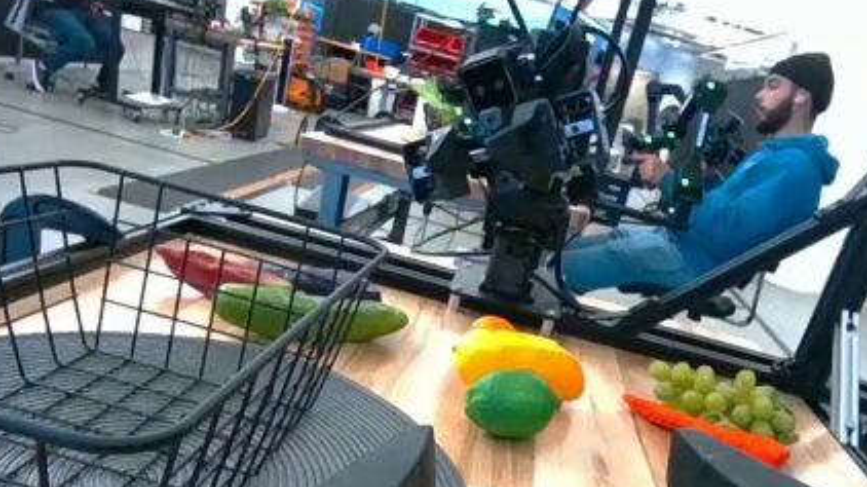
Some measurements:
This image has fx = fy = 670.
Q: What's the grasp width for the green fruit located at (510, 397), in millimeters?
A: ~48mm
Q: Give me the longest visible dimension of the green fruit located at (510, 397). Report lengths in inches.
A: ~2.7in
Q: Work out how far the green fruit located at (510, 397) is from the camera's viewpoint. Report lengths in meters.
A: ~0.482m
